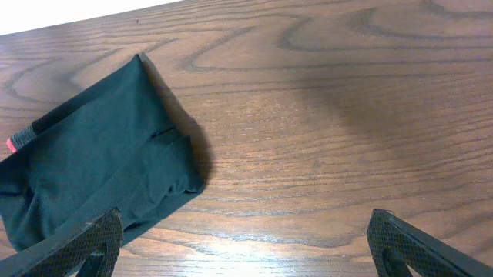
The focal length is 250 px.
Q1. Horizontal alignment with the dark cloth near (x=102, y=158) requires moving which way, left or right?
A1. left

Q2. how far is the dark cloth in front of gripper along the direction its pointing
A rough figure will do.
A2. 0.21 m

